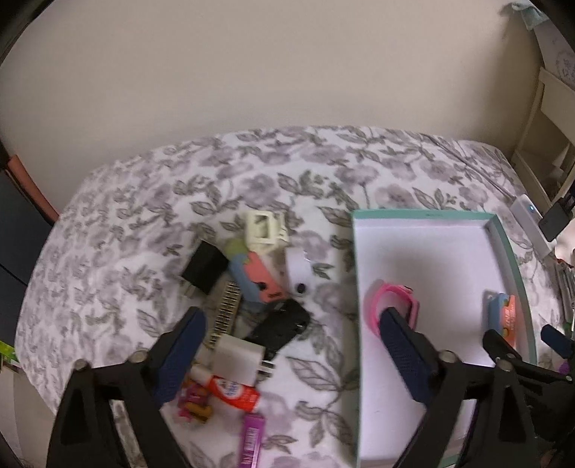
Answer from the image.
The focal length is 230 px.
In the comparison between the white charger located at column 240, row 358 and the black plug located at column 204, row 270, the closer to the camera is the white charger.
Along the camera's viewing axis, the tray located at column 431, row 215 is 253 millimetres out.
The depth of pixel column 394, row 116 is 405 millimetres.
